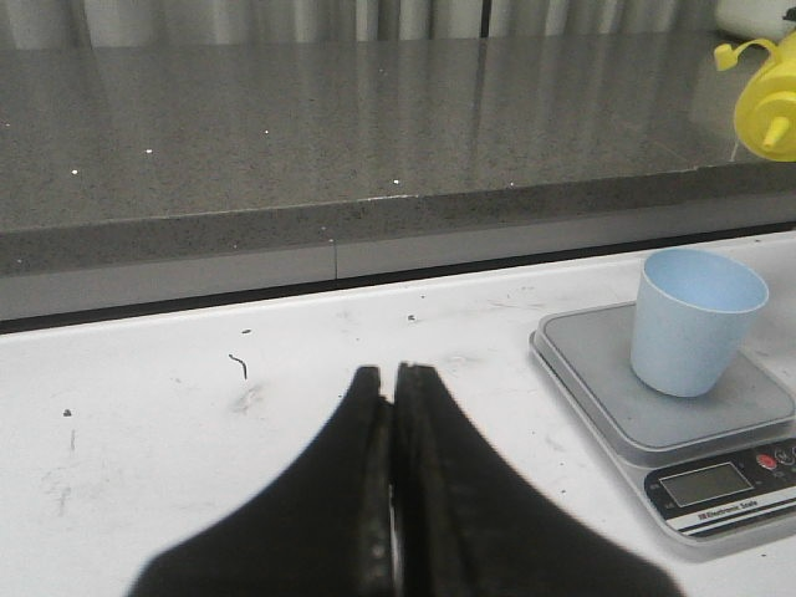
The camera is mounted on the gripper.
### If you measured the cup with a tape, what would you get along its longest side? (Unit: cm)
10.1 cm

### From where this photo was taken, how far away is the scale? (Unit: cm)
41.7 cm

### Estimate depth: the cup. (Unit: cm)
37.3 cm

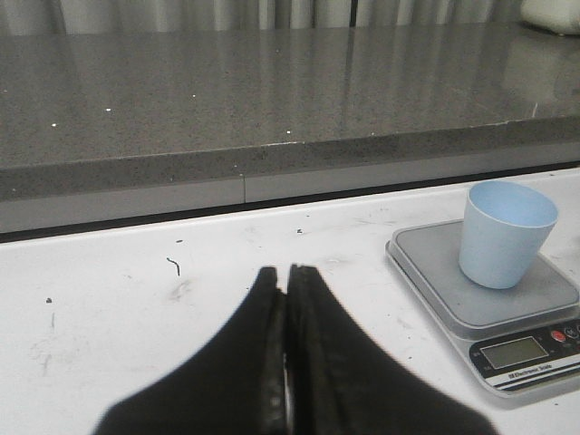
### From where this photo was taken, how far away is the cup? (Unit: cm)
37.2 cm

